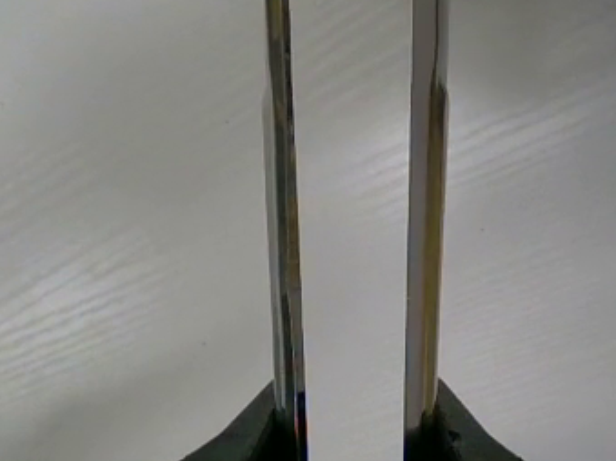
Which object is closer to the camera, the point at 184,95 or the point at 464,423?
the point at 464,423

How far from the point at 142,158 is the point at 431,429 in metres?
0.183

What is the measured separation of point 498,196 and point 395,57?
0.191 feet

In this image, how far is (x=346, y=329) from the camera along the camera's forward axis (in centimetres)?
28.0

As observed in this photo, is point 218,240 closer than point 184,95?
No

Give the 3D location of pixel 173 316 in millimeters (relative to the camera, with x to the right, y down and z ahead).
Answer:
(-55, 36, 297)

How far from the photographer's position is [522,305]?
25.7 cm

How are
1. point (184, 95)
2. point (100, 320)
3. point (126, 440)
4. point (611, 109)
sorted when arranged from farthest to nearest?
1. point (126, 440)
2. point (100, 320)
3. point (184, 95)
4. point (611, 109)

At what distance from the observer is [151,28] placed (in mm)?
242

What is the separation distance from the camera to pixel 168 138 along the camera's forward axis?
260 millimetres

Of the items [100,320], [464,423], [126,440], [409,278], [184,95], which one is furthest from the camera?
[126,440]

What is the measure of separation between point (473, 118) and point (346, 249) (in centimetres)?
6.7

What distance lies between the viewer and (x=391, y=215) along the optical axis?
0.252m

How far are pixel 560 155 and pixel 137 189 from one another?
15.2cm

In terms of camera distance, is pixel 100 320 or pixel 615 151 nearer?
pixel 615 151

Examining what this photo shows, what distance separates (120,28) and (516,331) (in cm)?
17.5

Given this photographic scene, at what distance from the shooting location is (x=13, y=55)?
0.850 ft

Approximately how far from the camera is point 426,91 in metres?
0.238

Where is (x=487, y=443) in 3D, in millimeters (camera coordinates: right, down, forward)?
(27, 32, 102)

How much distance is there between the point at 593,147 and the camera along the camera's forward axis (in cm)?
22.4

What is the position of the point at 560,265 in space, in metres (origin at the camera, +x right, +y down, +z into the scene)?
(0.090, 0.013, 0.246)

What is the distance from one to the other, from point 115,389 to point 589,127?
0.229 metres

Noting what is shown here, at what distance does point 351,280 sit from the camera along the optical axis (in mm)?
269
